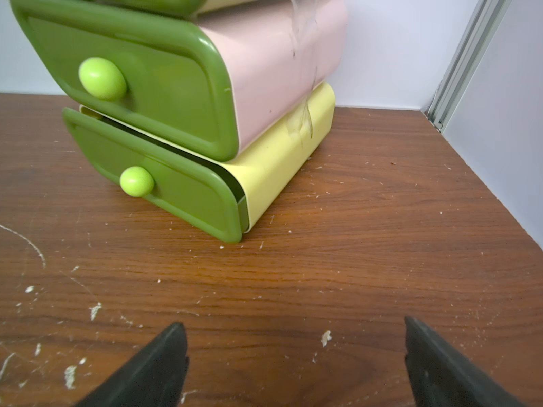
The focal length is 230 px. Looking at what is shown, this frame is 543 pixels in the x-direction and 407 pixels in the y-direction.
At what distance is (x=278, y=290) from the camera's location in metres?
0.189

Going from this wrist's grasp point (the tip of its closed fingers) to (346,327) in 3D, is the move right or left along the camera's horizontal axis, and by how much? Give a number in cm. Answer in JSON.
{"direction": "right", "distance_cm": 5.0}

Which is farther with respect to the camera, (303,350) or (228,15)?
(303,350)

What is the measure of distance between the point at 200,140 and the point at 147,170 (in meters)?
0.075

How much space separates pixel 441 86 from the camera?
419mm

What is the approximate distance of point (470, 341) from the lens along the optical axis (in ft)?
0.530

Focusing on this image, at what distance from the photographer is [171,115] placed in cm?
15.9

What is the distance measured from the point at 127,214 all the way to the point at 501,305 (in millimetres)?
356

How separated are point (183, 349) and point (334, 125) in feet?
1.249

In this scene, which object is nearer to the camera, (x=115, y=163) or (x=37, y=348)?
(x=37, y=348)

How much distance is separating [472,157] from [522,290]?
0.849 feet

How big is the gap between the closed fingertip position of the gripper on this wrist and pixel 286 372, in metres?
0.076

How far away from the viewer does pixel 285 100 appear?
189 millimetres

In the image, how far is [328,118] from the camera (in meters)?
0.308

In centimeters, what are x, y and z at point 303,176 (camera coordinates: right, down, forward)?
(4.3, -3.2, 29.0)

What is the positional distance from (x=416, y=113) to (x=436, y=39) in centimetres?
11.4

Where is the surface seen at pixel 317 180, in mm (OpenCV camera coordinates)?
(60, -27, 286)

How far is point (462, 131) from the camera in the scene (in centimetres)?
39.2

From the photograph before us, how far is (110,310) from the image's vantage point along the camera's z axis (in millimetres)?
179

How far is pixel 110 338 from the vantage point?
165mm

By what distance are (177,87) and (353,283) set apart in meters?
0.190

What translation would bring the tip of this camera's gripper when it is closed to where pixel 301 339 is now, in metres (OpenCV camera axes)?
(0.015, 0.041, 0.069)

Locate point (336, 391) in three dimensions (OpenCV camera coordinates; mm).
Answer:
(42, 111, 142)

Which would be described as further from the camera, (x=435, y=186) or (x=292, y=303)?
(x=435, y=186)

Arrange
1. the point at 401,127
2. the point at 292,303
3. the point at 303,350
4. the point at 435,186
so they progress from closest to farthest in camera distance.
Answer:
1. the point at 303,350
2. the point at 292,303
3. the point at 435,186
4. the point at 401,127

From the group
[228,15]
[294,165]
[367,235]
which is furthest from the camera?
[294,165]

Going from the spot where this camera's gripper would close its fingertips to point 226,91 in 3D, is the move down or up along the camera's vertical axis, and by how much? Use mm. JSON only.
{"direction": "up", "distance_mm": 110}
